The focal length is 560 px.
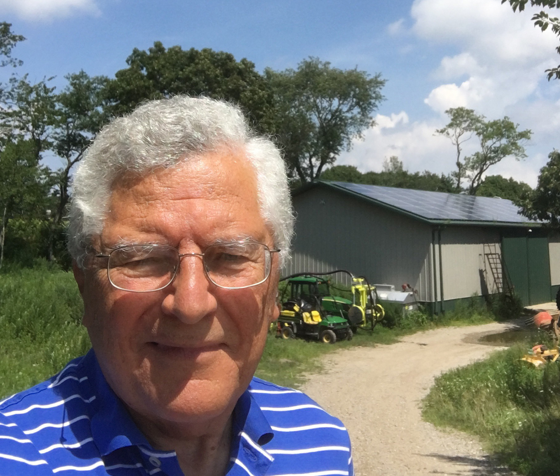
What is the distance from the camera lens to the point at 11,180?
18578 millimetres

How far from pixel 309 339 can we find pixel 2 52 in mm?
20464

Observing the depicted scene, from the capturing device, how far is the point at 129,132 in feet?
4.93

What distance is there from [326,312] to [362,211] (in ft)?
19.2

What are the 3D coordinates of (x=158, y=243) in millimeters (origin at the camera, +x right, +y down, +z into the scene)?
(-302, 13, 1403)

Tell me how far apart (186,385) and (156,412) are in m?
0.10

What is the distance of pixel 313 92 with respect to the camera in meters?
40.6

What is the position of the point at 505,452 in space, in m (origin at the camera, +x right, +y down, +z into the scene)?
(2.63, 2.49, 6.56)

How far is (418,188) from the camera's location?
65.8 metres

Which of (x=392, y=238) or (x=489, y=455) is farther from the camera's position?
(x=392, y=238)

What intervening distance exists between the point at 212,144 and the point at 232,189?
0.14 metres

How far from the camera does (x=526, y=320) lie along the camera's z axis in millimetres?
18359

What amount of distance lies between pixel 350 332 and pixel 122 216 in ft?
44.1

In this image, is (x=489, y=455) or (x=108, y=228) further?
(x=489, y=455)

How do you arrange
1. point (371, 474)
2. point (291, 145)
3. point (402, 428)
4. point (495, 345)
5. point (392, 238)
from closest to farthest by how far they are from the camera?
1. point (371, 474)
2. point (402, 428)
3. point (495, 345)
4. point (392, 238)
5. point (291, 145)

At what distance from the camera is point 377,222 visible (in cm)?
1929

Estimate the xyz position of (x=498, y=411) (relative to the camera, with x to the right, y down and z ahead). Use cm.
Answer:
(305, 241, 786)

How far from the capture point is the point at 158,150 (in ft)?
4.83

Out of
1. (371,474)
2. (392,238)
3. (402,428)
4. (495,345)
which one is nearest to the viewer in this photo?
(371,474)

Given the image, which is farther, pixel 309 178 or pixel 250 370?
pixel 309 178

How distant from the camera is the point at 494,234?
67.8ft

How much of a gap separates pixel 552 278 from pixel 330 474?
25.0m

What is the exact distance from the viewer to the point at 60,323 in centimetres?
1066
